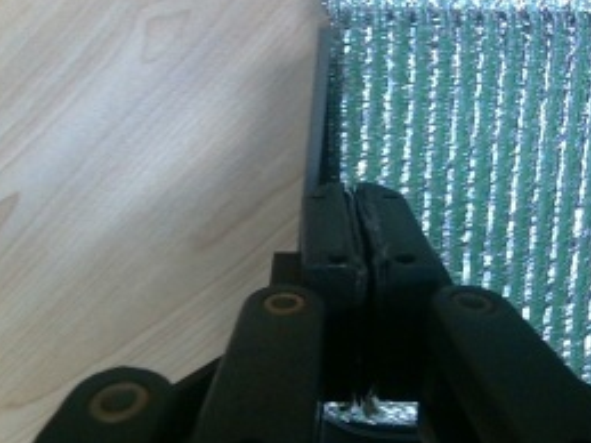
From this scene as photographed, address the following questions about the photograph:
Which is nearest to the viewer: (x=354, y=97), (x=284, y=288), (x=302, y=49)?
(x=284, y=288)

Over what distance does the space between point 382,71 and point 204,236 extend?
7.9 cm

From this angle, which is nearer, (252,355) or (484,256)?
(252,355)

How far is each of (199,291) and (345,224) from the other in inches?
3.44

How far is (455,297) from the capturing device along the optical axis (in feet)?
0.245

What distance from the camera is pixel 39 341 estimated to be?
174mm

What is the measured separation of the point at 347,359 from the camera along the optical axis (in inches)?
3.25

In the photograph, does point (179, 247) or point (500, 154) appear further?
point (179, 247)

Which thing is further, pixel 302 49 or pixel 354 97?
pixel 302 49

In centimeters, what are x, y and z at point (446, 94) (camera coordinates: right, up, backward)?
(3.9, 3.2, -12.5)

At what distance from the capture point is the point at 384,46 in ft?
0.403

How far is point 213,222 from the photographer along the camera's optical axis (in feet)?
0.539

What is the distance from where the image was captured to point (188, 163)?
0.163 m

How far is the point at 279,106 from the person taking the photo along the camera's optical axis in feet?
0.518

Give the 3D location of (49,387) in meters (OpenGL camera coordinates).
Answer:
(-0.087, -0.058, -0.176)

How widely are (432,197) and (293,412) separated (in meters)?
0.088

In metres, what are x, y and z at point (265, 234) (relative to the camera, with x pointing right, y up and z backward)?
(-0.010, -0.004, -0.163)

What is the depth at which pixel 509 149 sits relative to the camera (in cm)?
12.6

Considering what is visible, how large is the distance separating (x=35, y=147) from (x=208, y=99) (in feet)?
0.201

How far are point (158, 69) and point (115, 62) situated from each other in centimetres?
1.5

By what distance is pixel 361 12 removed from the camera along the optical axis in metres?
0.120

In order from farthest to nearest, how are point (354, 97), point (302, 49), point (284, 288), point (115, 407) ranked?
point (302, 49)
point (354, 97)
point (284, 288)
point (115, 407)
